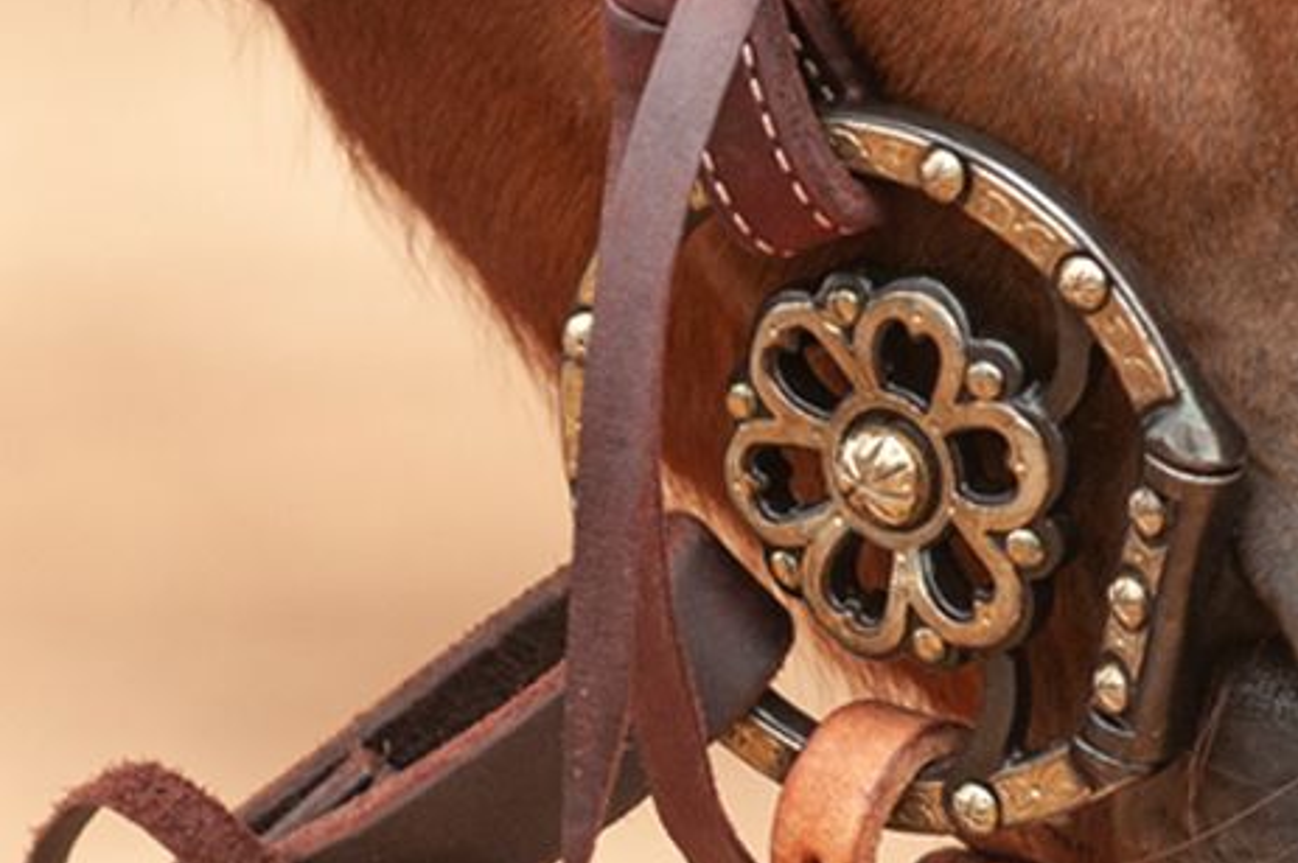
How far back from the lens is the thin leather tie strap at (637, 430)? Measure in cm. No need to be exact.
about 71cm
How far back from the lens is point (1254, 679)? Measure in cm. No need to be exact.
about 71cm
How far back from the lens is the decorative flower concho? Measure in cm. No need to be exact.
about 72cm
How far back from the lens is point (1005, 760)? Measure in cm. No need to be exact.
about 73cm
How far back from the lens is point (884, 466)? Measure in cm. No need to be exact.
about 72cm
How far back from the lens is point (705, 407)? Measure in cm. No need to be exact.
about 78cm
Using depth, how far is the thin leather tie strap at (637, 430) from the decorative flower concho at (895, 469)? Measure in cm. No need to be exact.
about 3cm
